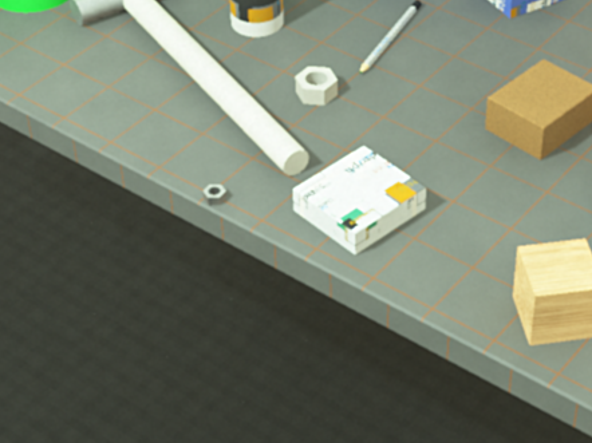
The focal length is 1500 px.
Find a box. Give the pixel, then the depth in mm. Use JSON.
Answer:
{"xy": [359, 200], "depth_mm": 1181}

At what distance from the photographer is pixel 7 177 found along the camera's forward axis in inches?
103.72

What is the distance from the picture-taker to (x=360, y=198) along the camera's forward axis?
118.2 cm

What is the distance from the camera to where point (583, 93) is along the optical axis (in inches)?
49.47

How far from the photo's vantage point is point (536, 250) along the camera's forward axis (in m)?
1.092

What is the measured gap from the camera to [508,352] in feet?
3.572

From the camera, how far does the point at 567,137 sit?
126.2 centimetres
